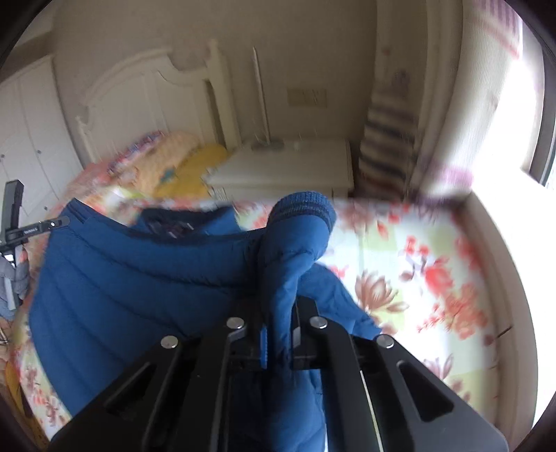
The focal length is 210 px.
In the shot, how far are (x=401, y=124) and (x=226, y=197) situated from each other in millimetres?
652

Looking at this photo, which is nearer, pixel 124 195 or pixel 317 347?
pixel 317 347

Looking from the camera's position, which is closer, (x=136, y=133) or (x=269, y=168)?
(x=269, y=168)

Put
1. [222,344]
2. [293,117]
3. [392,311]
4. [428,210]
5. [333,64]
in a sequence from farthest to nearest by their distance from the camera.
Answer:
[293,117]
[333,64]
[428,210]
[392,311]
[222,344]

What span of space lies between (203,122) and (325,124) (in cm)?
59.8

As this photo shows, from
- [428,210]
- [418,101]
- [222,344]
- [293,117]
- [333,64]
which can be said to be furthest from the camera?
[293,117]

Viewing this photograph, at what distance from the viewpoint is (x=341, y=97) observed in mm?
759

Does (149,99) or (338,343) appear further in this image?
(149,99)

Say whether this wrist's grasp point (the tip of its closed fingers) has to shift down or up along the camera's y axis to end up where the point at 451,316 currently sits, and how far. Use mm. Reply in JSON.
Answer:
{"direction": "down", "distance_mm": 63}

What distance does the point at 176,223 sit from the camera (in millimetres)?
317

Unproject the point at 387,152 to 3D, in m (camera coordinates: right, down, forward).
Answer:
(0.336, -0.234, 0.561)

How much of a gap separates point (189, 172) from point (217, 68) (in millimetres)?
497

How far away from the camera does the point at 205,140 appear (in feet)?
3.341

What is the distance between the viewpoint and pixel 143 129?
1.035m

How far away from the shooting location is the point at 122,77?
78.9 centimetres

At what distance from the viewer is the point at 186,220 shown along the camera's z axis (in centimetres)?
31.5

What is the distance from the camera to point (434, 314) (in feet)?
0.584

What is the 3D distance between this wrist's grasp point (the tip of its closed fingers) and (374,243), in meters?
0.188

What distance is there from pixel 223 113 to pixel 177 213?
30.29 inches

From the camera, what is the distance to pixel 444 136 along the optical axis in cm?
19.9

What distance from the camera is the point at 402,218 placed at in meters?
0.286

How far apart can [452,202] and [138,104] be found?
146.3 centimetres

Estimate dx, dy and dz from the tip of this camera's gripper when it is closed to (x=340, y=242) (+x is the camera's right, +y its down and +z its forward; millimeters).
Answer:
(82, -19, 146)

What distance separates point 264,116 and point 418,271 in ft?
2.912

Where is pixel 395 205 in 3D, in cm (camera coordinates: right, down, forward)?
(19.0, -3.8, 30.5)

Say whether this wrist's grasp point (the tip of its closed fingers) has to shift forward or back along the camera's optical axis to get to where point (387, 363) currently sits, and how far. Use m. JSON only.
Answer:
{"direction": "back", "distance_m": 0.078}

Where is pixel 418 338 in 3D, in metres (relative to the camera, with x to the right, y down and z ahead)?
(0.146, 0.113, 0.164)
